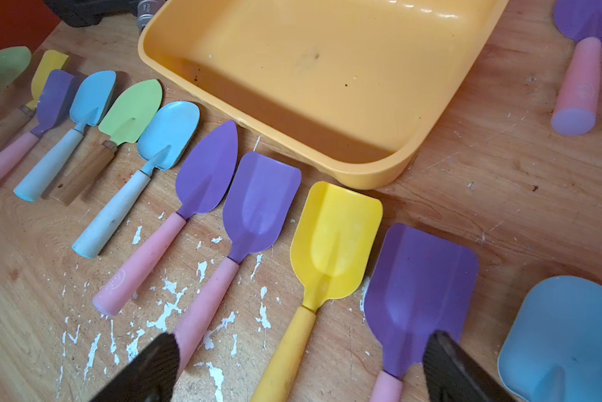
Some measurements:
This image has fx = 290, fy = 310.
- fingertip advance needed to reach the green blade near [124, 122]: 33 cm
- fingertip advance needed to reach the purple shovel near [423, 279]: 11 cm
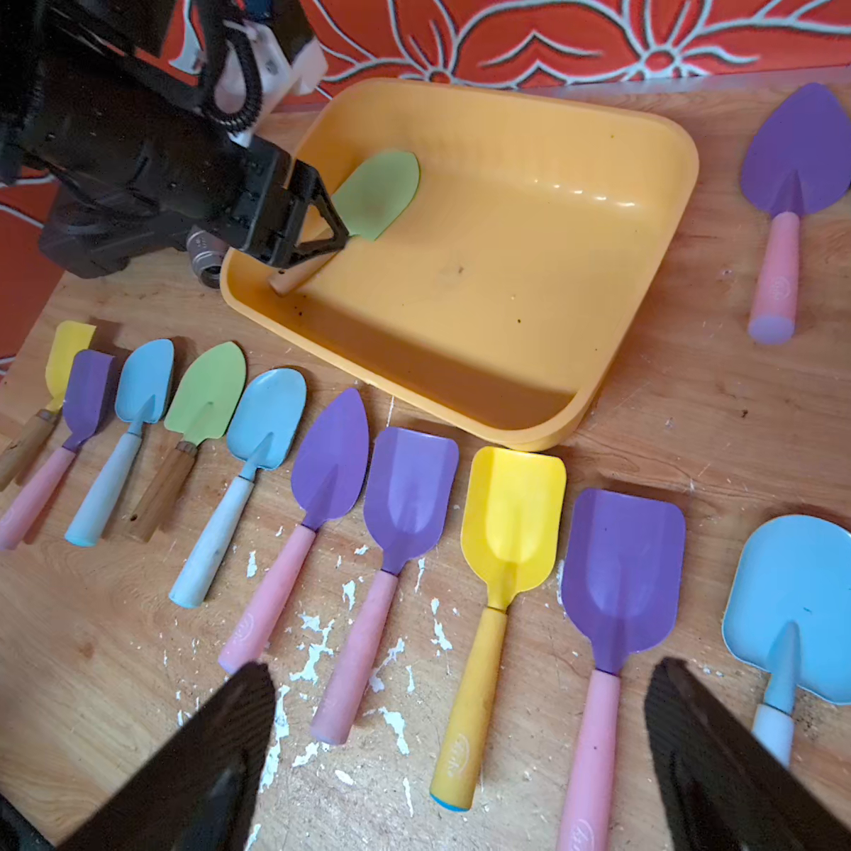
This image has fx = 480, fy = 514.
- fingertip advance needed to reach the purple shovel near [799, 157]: 35 cm
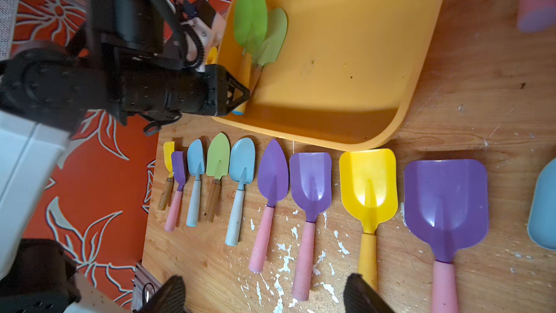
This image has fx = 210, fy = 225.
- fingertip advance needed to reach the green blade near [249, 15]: 42 cm
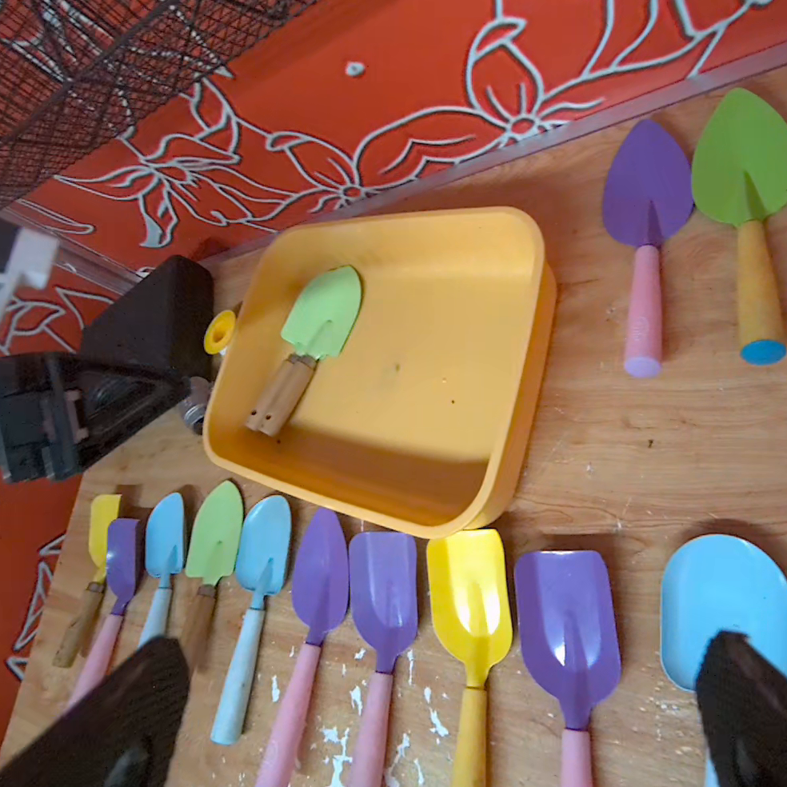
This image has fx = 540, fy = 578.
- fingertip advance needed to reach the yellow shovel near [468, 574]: 24 cm
